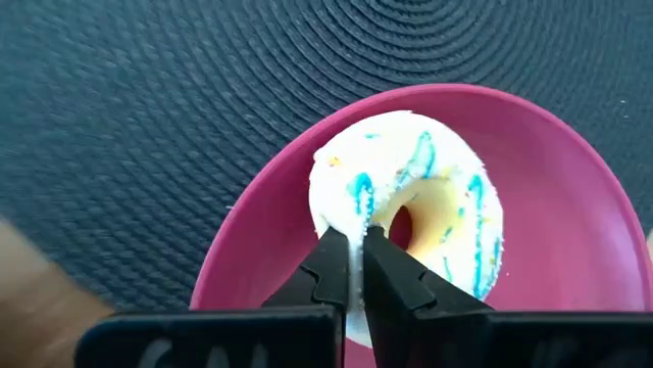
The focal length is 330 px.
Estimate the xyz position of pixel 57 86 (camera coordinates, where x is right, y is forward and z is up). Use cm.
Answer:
(-10.0, 12.1, 3.7)

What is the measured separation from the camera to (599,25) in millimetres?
173

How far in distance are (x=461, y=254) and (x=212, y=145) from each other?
10.3 centimetres

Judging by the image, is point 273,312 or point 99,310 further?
point 99,310

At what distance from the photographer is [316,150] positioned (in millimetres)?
119

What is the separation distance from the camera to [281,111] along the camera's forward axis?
0.14 metres

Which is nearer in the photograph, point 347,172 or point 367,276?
point 367,276

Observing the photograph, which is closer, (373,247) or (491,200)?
(373,247)

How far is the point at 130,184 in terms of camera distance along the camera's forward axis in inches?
5.02

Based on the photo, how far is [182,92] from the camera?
5.12 inches

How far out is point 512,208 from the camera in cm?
15.7

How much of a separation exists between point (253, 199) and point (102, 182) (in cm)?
6.1

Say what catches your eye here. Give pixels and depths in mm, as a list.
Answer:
- red plate (571,235): 158 mm

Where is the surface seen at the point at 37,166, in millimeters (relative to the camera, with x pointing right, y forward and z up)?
(-107, 120, 8)

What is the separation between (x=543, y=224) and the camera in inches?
6.27

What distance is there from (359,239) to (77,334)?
11.8 centimetres

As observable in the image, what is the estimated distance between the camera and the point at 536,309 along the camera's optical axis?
0.16 m

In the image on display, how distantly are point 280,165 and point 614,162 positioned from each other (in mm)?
181
